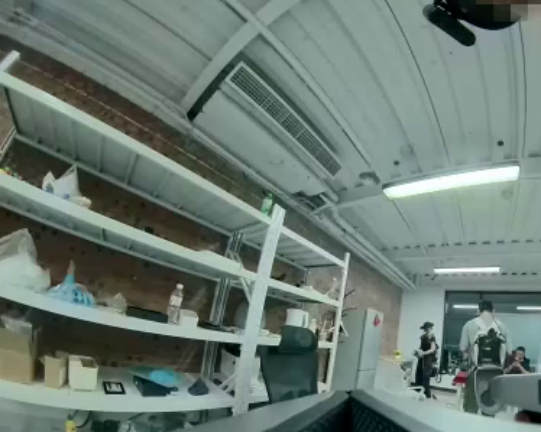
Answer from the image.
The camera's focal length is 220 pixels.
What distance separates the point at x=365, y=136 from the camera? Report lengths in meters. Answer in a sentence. The distance between the camera and the point at x=365, y=136 comes out to 1.85 m.
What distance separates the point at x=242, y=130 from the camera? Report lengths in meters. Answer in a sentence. The distance between the camera and the point at x=242, y=130 comes out to 1.86 m.
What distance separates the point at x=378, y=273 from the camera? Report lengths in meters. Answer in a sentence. The distance between the camera and the point at x=378, y=273 comes out to 3.64 m.
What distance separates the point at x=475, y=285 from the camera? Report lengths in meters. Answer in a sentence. The distance between the camera and the point at x=475, y=285 comes out to 3.13 m.
